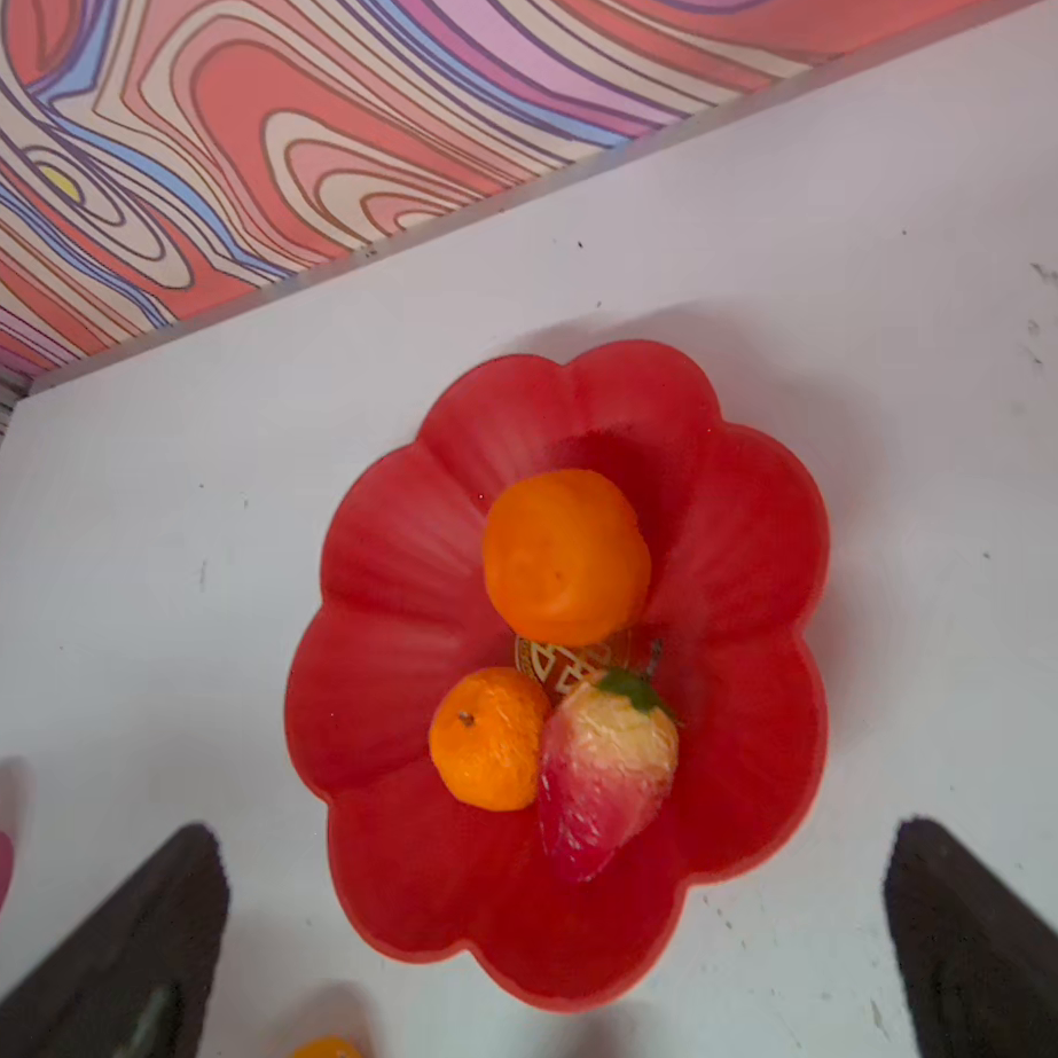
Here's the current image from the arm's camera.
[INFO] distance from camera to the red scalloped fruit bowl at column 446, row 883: 31.9 centimeters
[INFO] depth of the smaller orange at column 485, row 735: 32.6 centimeters
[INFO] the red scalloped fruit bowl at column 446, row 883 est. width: 24.9 centimeters
